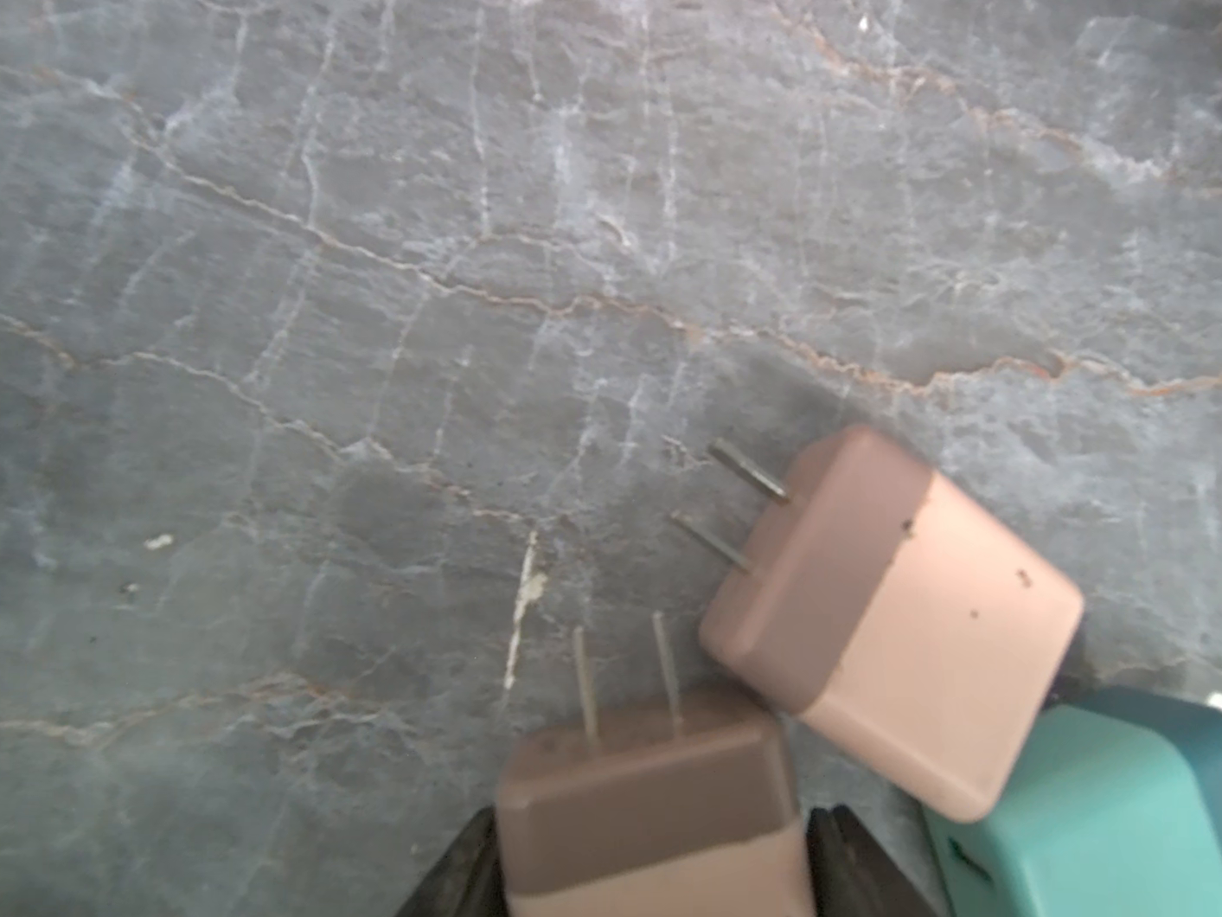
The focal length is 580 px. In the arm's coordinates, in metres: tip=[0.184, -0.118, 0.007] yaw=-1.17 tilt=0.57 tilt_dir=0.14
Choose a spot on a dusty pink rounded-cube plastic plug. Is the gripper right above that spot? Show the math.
Dusty pink rounded-cube plastic plug: at (642, 885)
Where the gripper would land: (659, 831)
Gap right in the image ~ -0.006 m
Gap up in the image ~ 0.002 m
Image right, in the arm's axes = (cos(yaw), sin(yaw)) = (cos(-1.17), sin(-1.17)) = (0.390, -0.921)
Image up, in the arm's axes = (-sin(yaw), cos(yaw)) = (0.921, 0.390)
Move = gap right * image right + gap up * image up = -0.006 * (0.390, -0.921) + 0.002 * (0.921, 0.390) = (0.000, 0.006) m
Goal = tip + move = (0.184, -0.118) + (0.000, 0.006) = (0.184, -0.112) m
Distance to move = sqrt(0.000**2 + 0.006**2) = 0.006 m
Lined up (within 0.02 m)? 0.006 < 0.02, so yes
